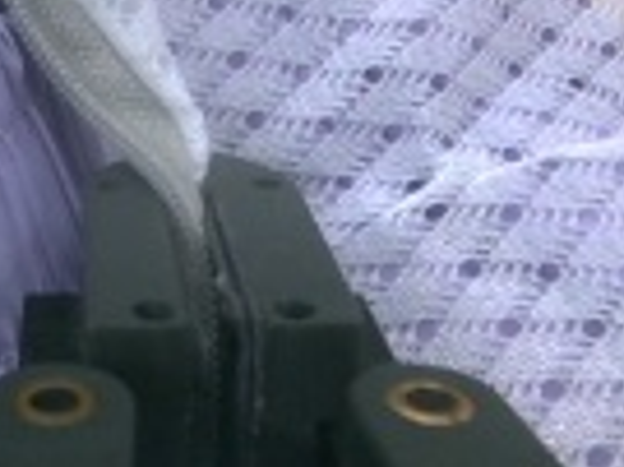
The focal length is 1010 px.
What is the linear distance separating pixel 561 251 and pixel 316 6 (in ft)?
0.16

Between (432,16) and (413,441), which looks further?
(432,16)

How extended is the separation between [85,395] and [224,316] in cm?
1.8

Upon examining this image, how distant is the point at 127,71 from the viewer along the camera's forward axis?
93 mm

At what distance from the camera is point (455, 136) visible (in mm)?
152

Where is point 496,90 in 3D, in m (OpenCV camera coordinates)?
(0.027, -0.022, 0.163)

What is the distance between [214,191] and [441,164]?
2.26 inches

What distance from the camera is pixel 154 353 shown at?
0.08 meters

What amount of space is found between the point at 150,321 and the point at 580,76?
115 millimetres

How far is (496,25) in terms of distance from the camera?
0.17 meters

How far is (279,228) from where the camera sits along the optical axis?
0.300 feet

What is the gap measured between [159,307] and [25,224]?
36 millimetres

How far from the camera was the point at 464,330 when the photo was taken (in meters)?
0.13

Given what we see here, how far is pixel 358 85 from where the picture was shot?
0.15 meters

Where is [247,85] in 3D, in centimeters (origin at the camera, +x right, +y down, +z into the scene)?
(-0.9, -2.0, 13.7)

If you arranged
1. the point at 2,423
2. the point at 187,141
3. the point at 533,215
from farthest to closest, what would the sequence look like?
the point at 533,215 > the point at 187,141 > the point at 2,423

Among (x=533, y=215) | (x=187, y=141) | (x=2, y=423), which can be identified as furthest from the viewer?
(x=533, y=215)

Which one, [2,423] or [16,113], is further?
[16,113]

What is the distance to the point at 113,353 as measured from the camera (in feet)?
0.25

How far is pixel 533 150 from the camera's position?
0.16 m

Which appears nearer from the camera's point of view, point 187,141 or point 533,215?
point 187,141

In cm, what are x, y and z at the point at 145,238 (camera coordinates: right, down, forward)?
(-1.5, 0.0, 8.8)

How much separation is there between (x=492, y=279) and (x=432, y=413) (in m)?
0.06
